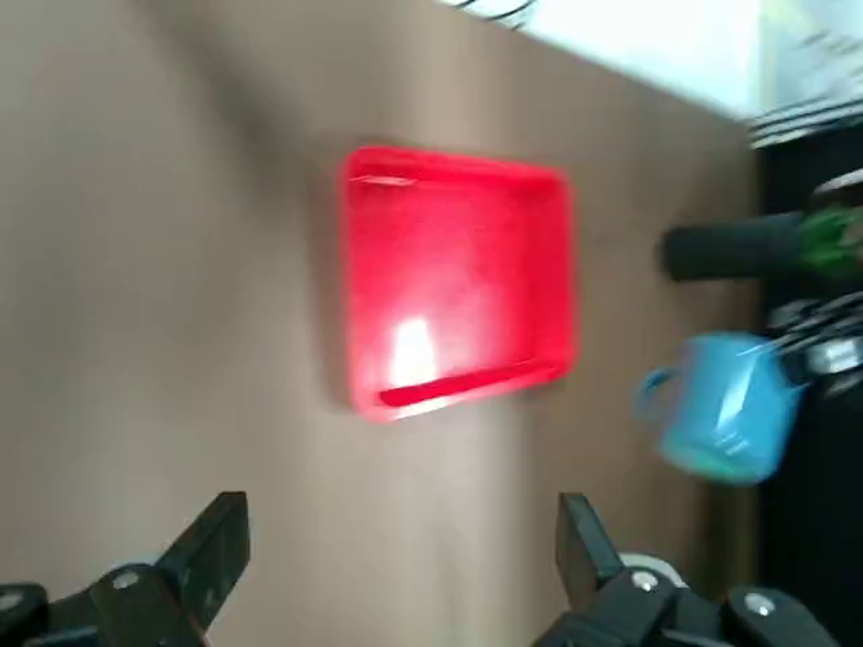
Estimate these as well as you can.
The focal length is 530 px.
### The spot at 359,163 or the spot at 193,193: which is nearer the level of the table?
The spot at 193,193

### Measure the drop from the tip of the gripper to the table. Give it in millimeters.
Approx. 331 mm

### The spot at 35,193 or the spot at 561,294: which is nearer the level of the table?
The spot at 35,193

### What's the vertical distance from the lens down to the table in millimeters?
Approx. 454 mm

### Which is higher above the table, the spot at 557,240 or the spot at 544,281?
The spot at 557,240

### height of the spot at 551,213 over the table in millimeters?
Approx. 38 mm

